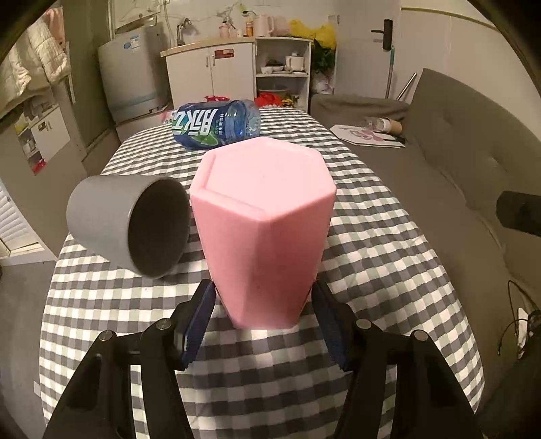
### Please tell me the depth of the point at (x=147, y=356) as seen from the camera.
2.2 in.

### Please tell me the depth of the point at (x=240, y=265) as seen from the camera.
2.8 in.

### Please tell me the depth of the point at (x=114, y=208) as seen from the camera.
4.0 in.

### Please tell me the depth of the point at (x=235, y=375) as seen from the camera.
4.0 in.

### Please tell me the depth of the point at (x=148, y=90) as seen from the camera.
46.9 in.

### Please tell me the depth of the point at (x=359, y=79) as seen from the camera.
48.3 in.

